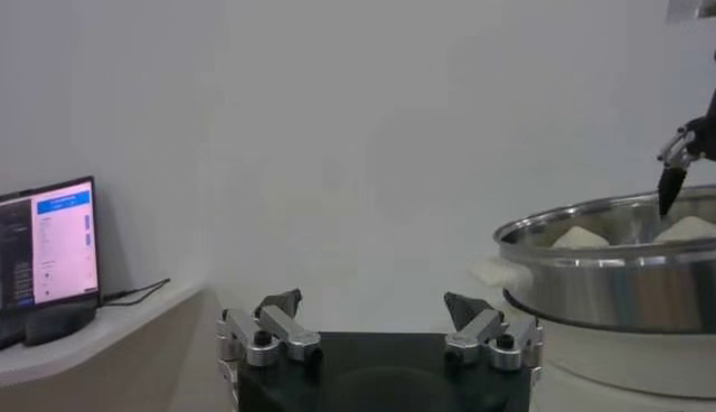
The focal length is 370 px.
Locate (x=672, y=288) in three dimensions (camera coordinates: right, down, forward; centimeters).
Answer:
(23.5, 6.1, 27.4)

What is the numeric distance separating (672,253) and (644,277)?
2.5cm

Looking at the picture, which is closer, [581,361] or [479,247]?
[581,361]

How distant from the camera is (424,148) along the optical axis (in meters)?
0.71

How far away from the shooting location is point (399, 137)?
71.4 cm

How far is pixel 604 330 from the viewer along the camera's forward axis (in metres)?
0.31

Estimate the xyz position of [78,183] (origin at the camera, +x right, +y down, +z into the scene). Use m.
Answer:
(-0.569, -0.049, 0.738)

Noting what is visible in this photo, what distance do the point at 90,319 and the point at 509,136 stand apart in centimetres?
77.8

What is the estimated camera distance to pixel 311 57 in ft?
2.34

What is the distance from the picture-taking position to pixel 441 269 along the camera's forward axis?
2.387ft

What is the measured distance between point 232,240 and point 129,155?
276 millimetres

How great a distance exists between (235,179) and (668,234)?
2.272 ft

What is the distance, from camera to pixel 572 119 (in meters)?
0.69

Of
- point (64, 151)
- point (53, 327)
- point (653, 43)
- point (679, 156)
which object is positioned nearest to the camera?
point (679, 156)

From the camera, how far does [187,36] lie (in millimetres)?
727

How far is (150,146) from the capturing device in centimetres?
74.6

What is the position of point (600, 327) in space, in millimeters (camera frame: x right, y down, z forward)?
(204, 102, 309)

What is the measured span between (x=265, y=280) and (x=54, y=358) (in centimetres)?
36.7

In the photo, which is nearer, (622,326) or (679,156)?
(622,326)

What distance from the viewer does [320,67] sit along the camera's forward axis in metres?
0.71

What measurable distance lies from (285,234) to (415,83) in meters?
0.39

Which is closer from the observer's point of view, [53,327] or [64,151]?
[53,327]

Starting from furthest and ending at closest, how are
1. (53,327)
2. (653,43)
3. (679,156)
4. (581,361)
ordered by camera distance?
(653,43)
(53,327)
(679,156)
(581,361)
